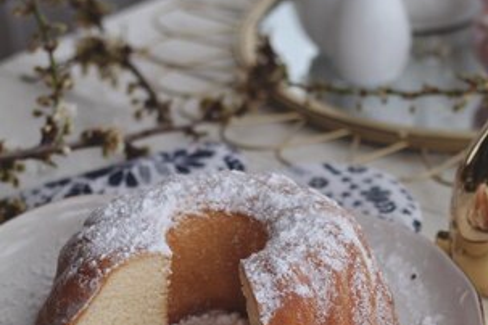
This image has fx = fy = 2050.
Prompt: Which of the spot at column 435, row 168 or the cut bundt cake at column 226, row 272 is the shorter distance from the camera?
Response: The cut bundt cake at column 226, row 272

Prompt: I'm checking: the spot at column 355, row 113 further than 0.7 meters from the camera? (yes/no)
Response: Yes

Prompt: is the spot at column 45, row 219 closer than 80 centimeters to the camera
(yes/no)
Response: No

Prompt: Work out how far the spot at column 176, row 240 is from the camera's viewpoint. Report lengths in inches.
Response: 43.0 inches

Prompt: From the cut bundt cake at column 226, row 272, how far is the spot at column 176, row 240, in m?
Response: 0.036 meters

